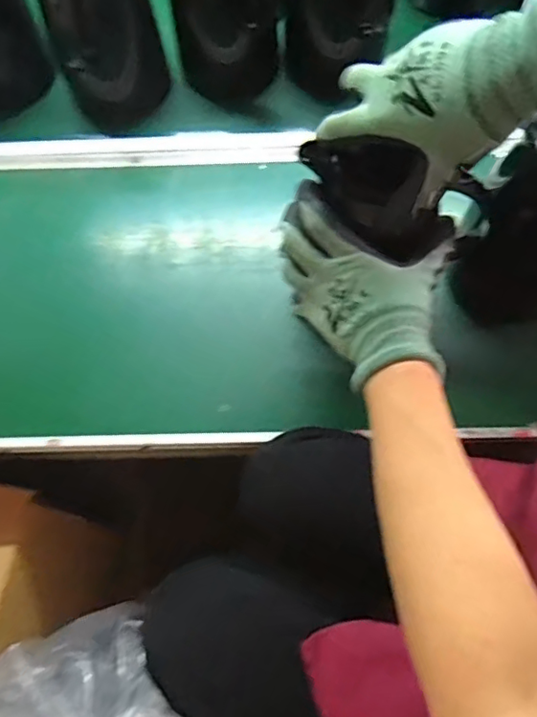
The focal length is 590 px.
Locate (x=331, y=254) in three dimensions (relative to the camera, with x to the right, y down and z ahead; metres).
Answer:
(0.049, -0.081, 0.455)

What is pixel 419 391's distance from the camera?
1.259 ft

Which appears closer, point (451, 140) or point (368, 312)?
point (451, 140)

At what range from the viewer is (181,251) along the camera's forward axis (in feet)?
2.197

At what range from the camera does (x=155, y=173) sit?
70.3 centimetres

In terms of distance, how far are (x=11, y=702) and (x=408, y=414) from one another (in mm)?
448

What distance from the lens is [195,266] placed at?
0.663m

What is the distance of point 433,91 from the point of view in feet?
1.126

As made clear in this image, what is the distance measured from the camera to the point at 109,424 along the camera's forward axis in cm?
59.9

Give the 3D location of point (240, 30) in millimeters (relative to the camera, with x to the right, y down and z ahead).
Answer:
(-34, -397, 706)

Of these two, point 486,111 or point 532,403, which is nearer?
point 486,111

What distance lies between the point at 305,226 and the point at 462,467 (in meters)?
0.217

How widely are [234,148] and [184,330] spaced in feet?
0.752

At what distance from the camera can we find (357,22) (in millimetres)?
677

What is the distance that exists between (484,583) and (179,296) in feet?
1.497

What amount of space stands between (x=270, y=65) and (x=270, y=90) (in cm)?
2.9

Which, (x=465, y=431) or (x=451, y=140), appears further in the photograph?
(x=465, y=431)

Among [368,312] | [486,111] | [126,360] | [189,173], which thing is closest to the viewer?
[486,111]

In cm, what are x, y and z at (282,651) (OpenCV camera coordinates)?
(1.2, 23.9, 48.7)

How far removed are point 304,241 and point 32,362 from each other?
0.354 metres

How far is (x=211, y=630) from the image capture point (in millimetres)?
489

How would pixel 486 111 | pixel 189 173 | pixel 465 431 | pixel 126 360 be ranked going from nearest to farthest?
pixel 486 111 < pixel 465 431 < pixel 126 360 < pixel 189 173

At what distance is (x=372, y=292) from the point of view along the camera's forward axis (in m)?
0.440
